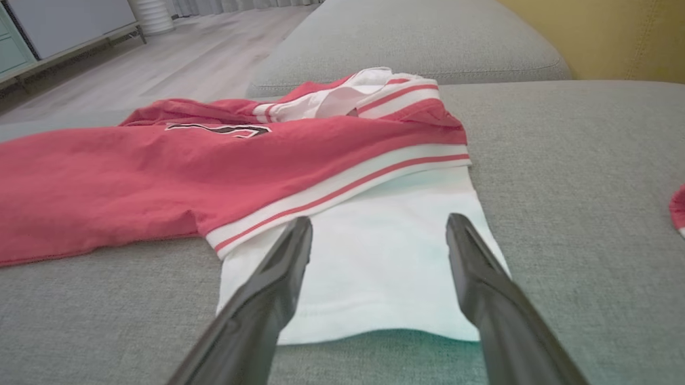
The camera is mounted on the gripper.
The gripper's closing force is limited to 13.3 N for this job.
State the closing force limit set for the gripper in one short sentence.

The closing force limit is 13.3 N.

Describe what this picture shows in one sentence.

A red and white garment with striped trim lies on a grey upholstered surface, with two dark gripper fingers in the foreground.

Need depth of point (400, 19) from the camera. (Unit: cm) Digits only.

65.8

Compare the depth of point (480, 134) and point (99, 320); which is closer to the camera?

point (99, 320)

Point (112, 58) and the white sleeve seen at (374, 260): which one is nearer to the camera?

white sleeve seen at (374, 260)

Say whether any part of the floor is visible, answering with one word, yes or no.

Yes

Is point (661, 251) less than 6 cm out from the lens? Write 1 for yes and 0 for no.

0

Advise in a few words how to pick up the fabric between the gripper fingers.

Pinch an edge and lift gently.

